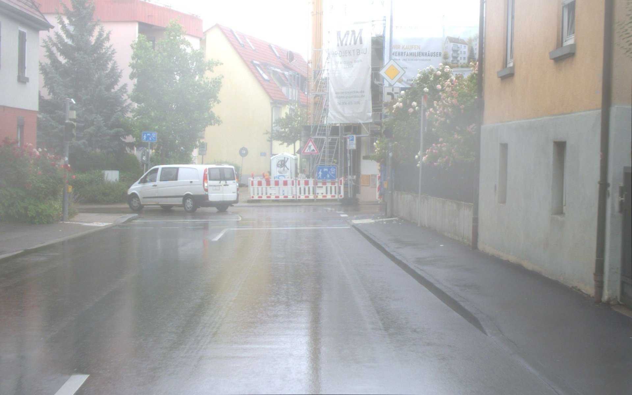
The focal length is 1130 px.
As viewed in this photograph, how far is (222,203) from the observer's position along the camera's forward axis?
4351cm

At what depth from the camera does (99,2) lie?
55.6m

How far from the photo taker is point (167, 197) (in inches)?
1780

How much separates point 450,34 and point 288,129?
31628 millimetres

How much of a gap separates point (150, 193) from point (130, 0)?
20.3m

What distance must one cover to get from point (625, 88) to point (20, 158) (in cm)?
2294

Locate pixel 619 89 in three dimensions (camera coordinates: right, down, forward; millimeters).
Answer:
(3166, -1072, 11667)

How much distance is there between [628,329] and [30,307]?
955 inches

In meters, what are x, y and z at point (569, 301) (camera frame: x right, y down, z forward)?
(2.75, 1.15, 12.12)

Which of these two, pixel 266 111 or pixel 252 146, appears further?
pixel 266 111

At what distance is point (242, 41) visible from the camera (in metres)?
76.7

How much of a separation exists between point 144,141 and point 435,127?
1487 inches

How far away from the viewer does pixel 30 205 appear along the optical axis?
31.4 meters

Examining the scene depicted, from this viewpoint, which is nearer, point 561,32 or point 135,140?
point 561,32

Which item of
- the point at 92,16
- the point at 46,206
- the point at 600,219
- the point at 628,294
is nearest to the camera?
the point at 628,294

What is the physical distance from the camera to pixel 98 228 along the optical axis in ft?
98.1

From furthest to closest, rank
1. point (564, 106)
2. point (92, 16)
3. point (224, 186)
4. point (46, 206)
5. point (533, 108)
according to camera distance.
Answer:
point (92, 16), point (224, 186), point (46, 206), point (533, 108), point (564, 106)

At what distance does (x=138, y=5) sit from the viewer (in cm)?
6273

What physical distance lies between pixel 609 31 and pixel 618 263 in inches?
102

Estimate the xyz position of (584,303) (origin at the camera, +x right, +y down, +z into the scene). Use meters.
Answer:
(2.96, 1.19, 12.34)

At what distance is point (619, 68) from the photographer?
11.6m

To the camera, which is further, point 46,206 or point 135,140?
point 135,140

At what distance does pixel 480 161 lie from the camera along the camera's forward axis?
68.4 feet
